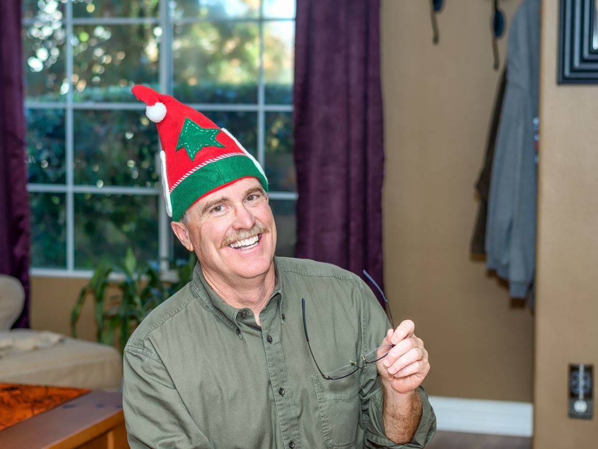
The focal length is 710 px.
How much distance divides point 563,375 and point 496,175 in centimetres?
84

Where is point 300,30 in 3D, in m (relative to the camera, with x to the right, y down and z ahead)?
(0.00, -0.86, 3.14)

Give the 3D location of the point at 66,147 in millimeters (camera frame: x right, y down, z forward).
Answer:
(-1217, -405, 3700)

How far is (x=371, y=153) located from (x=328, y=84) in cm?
36

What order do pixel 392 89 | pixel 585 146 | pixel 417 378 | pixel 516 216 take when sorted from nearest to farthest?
pixel 417 378 → pixel 585 146 → pixel 516 216 → pixel 392 89

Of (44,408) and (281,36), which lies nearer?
(44,408)

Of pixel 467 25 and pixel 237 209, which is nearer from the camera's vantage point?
pixel 237 209

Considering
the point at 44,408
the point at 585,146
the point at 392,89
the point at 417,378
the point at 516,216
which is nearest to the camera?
the point at 417,378

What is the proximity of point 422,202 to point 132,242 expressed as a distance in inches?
59.5

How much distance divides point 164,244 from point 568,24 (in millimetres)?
2191

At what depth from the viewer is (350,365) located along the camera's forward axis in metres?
1.57

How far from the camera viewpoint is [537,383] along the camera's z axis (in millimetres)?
2410

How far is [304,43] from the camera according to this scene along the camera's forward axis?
314 centimetres

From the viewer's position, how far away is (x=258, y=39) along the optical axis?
3466mm

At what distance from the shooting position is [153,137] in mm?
3609

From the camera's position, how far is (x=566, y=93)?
2.31 m

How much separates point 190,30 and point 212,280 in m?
2.27

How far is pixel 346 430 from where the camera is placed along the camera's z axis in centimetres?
153

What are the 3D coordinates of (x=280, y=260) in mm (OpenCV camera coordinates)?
(-44, 87, 1702)

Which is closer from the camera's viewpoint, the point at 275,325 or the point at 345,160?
the point at 275,325

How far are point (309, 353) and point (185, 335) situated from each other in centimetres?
27

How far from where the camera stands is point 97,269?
343cm

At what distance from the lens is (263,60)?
11.4 ft
